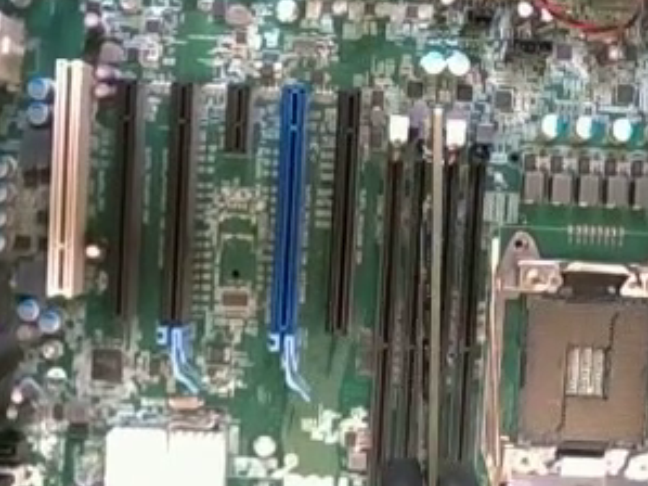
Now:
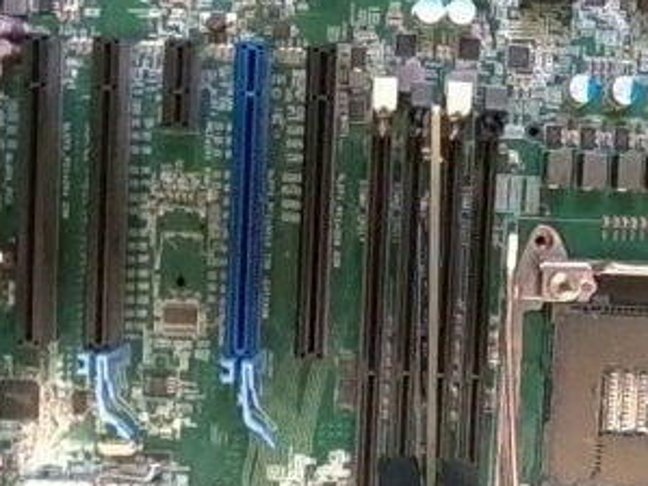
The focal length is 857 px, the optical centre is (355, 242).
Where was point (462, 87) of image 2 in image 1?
[458, 124]
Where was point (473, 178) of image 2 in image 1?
[466, 194]
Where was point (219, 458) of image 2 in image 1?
[264, 413]
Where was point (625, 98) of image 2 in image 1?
[586, 133]
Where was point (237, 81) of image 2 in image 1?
[283, 116]
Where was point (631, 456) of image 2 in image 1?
[589, 415]
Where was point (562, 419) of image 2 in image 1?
[534, 385]
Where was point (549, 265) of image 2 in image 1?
[525, 263]
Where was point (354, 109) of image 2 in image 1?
[374, 139]
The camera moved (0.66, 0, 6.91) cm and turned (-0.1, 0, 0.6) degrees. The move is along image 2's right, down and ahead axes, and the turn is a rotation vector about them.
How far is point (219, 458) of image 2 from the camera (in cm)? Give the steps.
Match in image 1: (264, 413)
Lens distortion: small
Without the rotation = (264, 413) rotated by (0.1, 0, -0.6) degrees = (266, 412)
Shift in x = 266 - 219 = 47 px
Pixels from centre = 266 - 355 = -89 px
Depth = (focal length * move right - pixels from centre * move ahead) / shift = (857 * 0.66 - (-89) * 6.91) / 47 = (565.62 - (-614.99)) / 47 = 1180.61 / 47 = 25.1 cm
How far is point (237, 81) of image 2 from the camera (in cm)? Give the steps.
Match in image 1: (283, 116)
Lens distortion: small
Without the rotation = (283, 116) rotated by (0.1, 0, -0.6) degrees = (282, 115)
Shift in x = 282 - 237 = 45 px
Pixels from centre = 282 - 355 = -73 px
Depth = (focal length * move right - pixels from centre * move ahead) / shift = (857 * 0.66 - (-73) * 6.91) / 45 = (565.62 - (-504.43)) / 45 = 1070.05 / 45 = 23.8 cm
